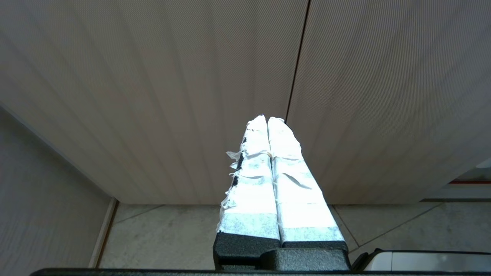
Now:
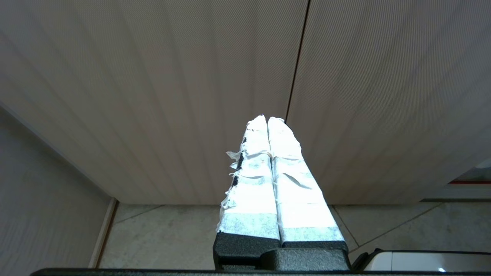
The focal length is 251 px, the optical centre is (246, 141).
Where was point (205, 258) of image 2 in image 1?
[205, 258]
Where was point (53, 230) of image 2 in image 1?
[53, 231]
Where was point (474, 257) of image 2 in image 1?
[474, 257]
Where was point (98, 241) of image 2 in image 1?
[98, 241]
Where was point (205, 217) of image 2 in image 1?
[205, 217]
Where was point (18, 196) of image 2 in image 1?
[18, 196]
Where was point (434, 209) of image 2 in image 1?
[434, 209]
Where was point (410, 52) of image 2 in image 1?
[410, 52]
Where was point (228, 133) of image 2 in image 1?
[228, 134]
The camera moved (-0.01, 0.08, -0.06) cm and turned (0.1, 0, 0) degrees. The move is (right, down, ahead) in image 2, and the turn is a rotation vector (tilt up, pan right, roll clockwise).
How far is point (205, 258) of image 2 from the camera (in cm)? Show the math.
Same point in image 1: (205, 258)
Lens distortion: small
Without the rotation = (205, 258) rotated by (-0.1, 0, 0) degrees = (205, 259)
Disparity in y = 259 - 258 = 1 px, too small to triangulate
Estimated depth ≈ 67.5 cm
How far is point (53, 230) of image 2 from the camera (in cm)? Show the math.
Same point in image 1: (53, 231)
Lens distortion: small
Without the rotation = (53, 231) rotated by (-0.1, 0, 0) degrees = (53, 231)
Disparity in y = 231 - 230 = 1 px, too small to triangulate
Estimated depth ≈ 52.1 cm
